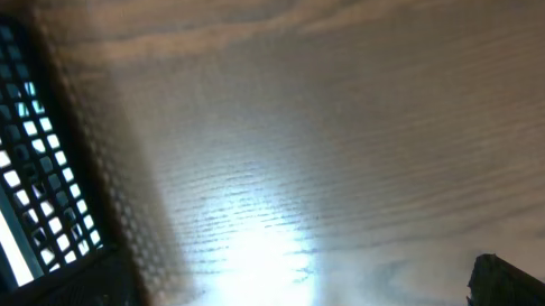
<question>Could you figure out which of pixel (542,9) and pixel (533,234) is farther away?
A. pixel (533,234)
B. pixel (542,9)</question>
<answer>A</answer>
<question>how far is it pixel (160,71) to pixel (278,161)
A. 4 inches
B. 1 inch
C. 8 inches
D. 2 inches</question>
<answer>A</answer>
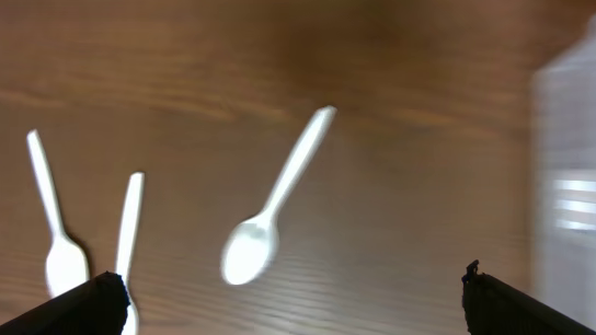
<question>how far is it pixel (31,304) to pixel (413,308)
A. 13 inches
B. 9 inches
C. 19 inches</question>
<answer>A</answer>
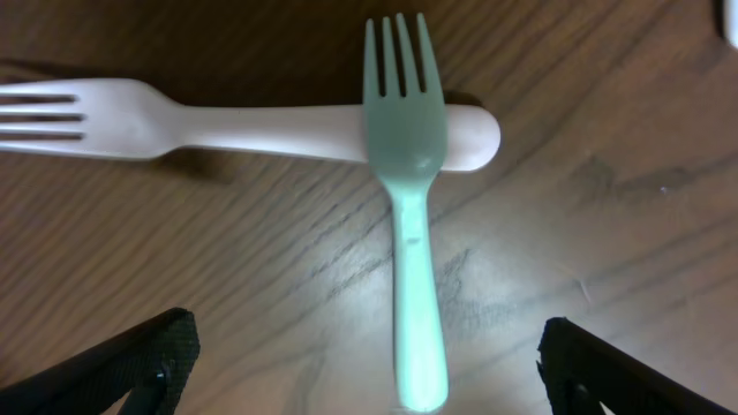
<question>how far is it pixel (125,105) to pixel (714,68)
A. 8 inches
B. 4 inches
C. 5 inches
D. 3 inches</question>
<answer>A</answer>
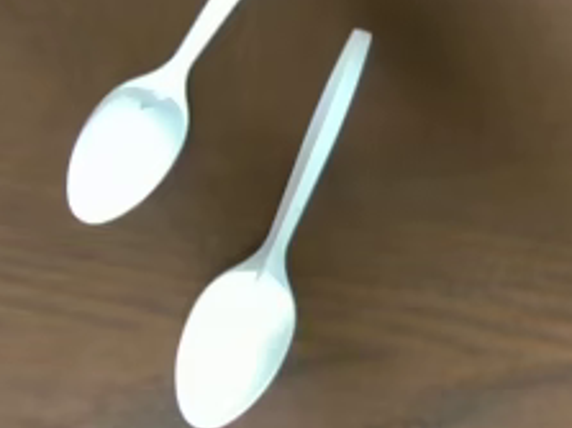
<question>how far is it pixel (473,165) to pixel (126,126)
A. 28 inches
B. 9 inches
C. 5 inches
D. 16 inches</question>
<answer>C</answer>
